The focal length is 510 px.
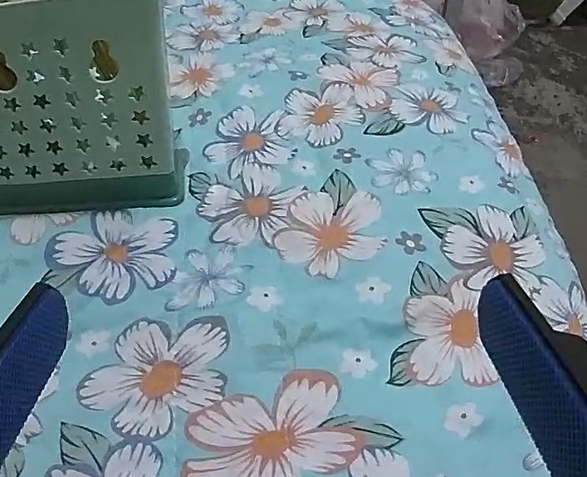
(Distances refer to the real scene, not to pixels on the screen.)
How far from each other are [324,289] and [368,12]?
360mm

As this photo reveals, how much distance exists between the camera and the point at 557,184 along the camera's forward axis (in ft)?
3.688

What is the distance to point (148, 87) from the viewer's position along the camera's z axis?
0.258 m

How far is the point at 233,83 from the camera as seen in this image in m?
0.399

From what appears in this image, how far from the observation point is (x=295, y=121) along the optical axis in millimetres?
373

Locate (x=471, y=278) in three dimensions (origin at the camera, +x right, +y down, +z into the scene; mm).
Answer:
(103, 26, 286)

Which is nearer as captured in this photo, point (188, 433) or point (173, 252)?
point (188, 433)

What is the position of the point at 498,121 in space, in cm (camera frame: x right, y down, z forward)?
(18.0, -9.6, 41.3)

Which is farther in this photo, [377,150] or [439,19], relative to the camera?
[439,19]

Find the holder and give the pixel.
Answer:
[26,110]

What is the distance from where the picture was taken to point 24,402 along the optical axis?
0.089 meters

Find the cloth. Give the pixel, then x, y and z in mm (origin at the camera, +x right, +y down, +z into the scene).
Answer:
(358, 178), at (43, -39, 335)

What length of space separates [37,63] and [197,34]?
0.252m

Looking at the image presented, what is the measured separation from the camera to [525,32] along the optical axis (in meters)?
1.686

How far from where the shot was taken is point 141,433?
217 millimetres

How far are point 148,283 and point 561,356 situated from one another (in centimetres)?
22.9

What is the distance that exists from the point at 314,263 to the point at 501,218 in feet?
0.424

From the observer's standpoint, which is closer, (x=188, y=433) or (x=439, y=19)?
(x=188, y=433)

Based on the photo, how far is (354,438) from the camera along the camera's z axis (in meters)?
0.222
